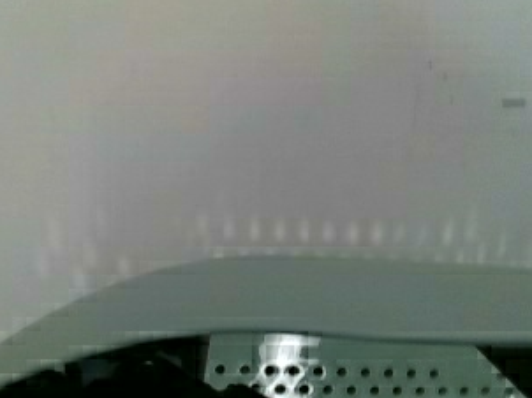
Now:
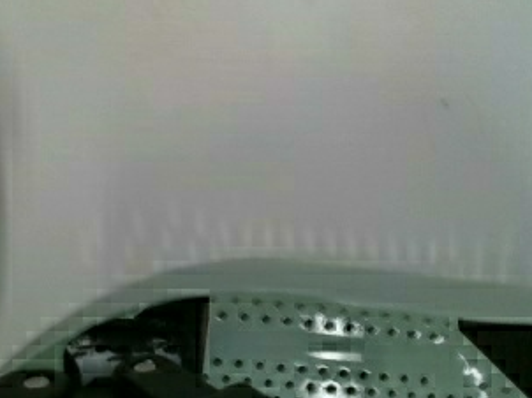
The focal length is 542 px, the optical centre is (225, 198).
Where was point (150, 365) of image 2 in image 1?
on the gripper
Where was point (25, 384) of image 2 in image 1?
on the gripper
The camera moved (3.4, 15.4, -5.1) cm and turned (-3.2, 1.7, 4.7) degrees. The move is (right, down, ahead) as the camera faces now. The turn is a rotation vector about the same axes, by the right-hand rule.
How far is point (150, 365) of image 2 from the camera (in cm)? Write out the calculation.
Match in image 1: it moves with the camera, so can't triangulate
Estimated depth ≈ 10.2 cm
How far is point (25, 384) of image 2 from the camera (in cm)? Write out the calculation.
Match in image 1: it moves with the camera, so can't triangulate
Estimated depth ≈ 9.4 cm
